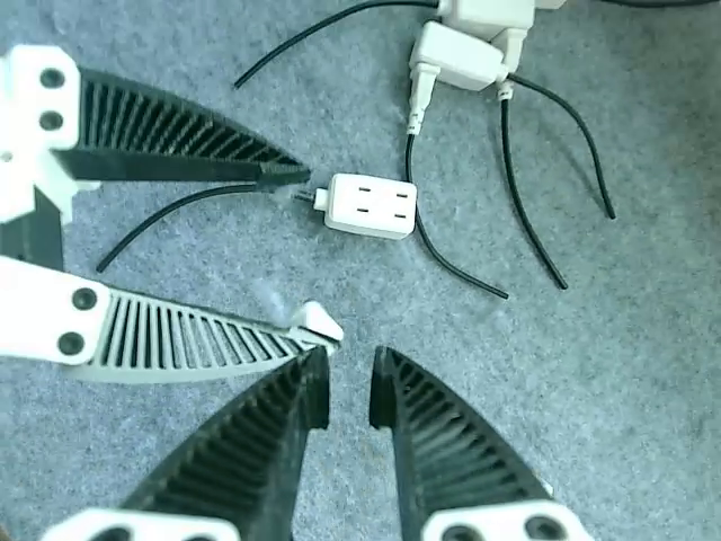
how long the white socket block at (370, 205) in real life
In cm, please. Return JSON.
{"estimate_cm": 5.7}

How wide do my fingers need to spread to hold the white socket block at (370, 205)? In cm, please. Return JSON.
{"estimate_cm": 3.4}

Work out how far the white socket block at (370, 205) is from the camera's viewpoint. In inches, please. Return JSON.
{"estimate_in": 11.1}

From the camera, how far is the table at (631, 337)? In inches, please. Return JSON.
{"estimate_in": 13.7}

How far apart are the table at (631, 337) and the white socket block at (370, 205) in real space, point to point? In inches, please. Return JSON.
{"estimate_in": 8.1}

